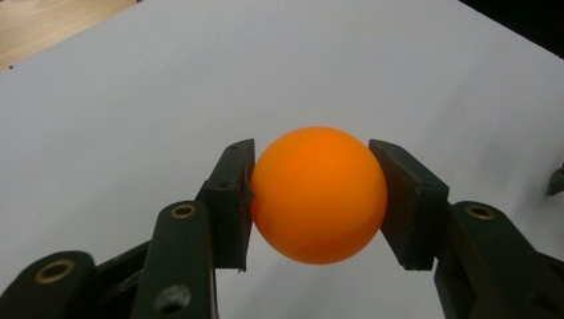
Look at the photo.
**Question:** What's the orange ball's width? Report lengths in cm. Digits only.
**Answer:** 3.9

